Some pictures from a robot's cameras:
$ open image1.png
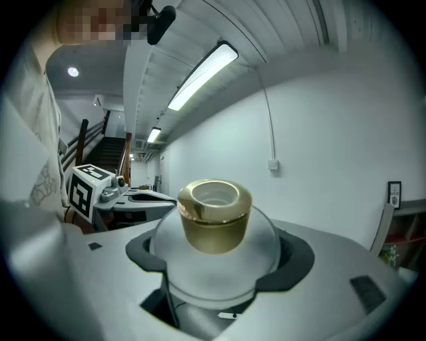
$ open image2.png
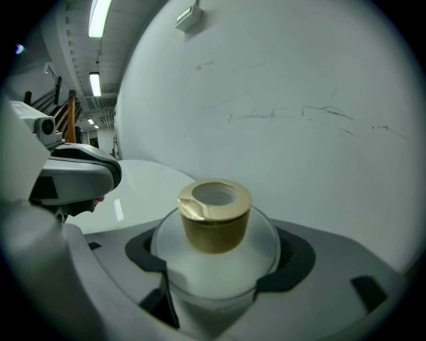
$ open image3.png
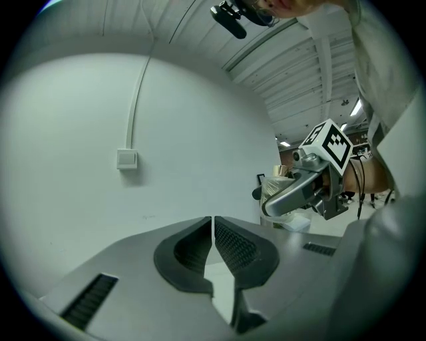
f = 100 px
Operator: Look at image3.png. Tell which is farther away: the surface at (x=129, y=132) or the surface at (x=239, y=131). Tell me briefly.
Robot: The surface at (x=239, y=131), I'd say.
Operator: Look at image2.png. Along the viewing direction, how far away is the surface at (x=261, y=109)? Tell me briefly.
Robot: Close to 15 centimetres.
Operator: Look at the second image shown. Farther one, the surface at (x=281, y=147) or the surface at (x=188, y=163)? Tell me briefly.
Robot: The surface at (x=188, y=163), I'd say.
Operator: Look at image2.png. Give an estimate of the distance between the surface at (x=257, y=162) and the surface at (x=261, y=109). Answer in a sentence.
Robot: It comes to 10 centimetres.
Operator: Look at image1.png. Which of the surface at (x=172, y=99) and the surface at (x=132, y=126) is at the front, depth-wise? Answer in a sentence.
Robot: It looks like the surface at (x=172, y=99) is nearer.
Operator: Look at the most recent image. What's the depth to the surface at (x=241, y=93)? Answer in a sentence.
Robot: I'd say 107 centimetres.
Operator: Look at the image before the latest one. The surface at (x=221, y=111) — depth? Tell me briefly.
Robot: Around 19 centimetres.
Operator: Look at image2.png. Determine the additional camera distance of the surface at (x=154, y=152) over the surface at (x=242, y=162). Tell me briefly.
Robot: By about 28 centimetres.
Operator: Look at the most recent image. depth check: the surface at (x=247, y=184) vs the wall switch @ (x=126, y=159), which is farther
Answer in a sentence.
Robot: I'd go with the surface at (x=247, y=184).
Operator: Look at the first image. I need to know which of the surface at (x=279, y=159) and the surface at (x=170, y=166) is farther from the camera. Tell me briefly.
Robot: the surface at (x=170, y=166)
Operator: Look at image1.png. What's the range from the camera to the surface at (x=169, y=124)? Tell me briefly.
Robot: Around 248 centimetres.
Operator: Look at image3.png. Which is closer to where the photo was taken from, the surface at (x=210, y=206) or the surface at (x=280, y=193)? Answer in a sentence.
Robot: The surface at (x=280, y=193) is nearer the lens.
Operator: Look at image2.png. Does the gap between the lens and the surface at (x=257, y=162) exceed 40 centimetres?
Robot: no
